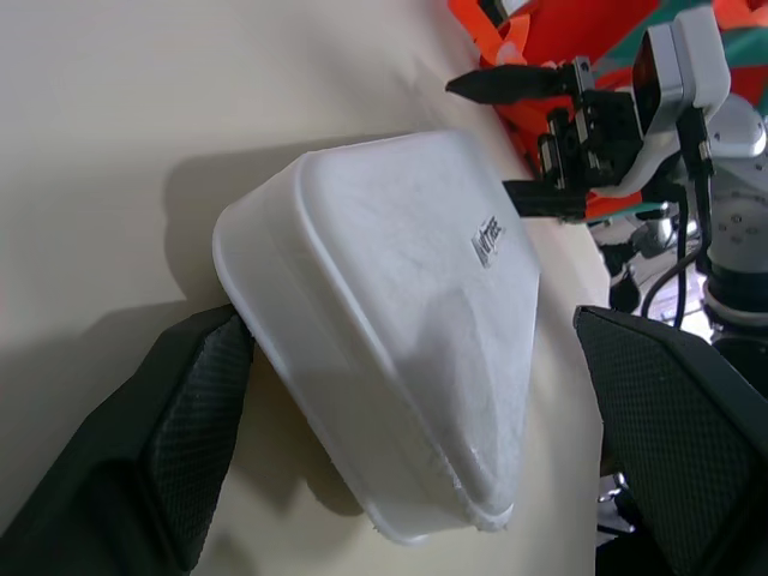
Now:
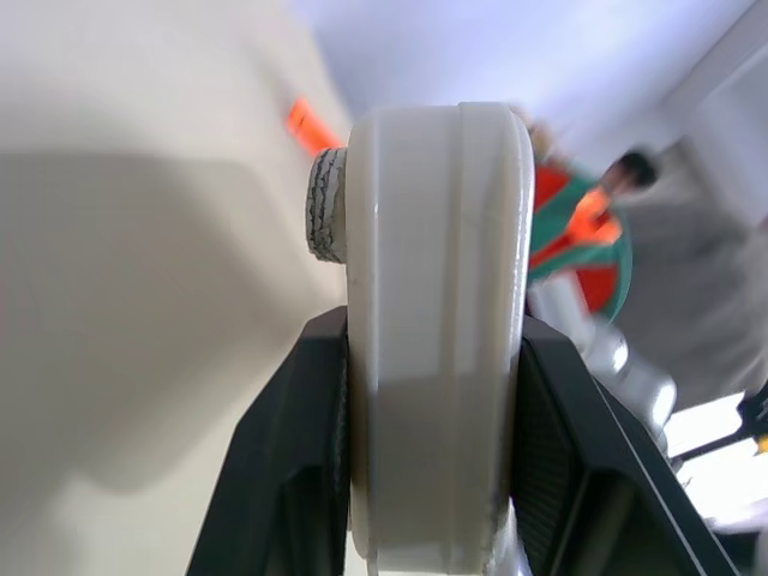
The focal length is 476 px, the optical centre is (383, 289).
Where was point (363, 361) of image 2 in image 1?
moved
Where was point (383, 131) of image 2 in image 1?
moved
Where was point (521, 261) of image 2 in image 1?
moved
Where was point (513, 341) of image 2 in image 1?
moved
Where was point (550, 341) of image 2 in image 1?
on the gripper
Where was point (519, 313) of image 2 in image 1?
moved
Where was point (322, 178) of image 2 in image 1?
moved
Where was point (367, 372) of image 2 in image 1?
moved
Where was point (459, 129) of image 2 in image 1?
moved
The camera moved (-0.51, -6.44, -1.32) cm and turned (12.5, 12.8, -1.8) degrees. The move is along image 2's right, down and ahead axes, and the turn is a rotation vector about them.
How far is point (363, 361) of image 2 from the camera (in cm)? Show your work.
Match in image 1: it moved, so can't triangulate
Estimated depth ≈ 7.0 cm
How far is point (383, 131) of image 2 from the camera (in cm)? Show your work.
Match in image 1: it moved, so can't triangulate
Estimated depth ≈ 6.9 cm
